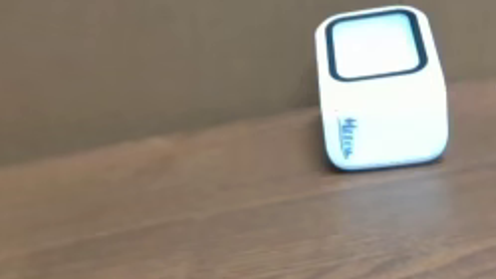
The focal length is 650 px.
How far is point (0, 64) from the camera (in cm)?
62.9
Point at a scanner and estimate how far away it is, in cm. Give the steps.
Pixel: (383, 92)
Edge pixels: (320, 94), (444, 82)
Apparent span = sqrt((444 - 320)^2 + (94 - 82)^2) = 125 px
True span ≈ 9.0 cm
Depth = focal length * true span / apparent span = 650 * 9.0 / 125 = 46.8 cm
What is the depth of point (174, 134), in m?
0.631
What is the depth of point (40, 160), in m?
0.640
